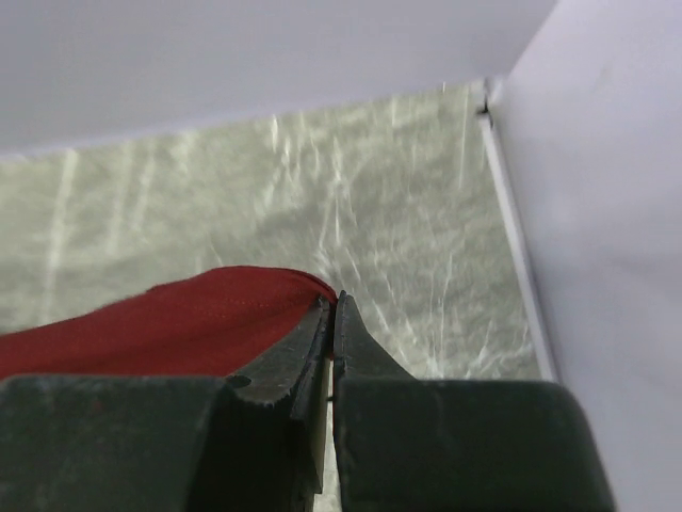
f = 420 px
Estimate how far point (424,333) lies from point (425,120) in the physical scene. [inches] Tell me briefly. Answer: Roughly 6.8 inches.
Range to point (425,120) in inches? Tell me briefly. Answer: About 13.5 inches from the camera.
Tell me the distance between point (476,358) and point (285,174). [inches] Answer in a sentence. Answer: That's roughly 8.1 inches.
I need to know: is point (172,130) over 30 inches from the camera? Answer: nope
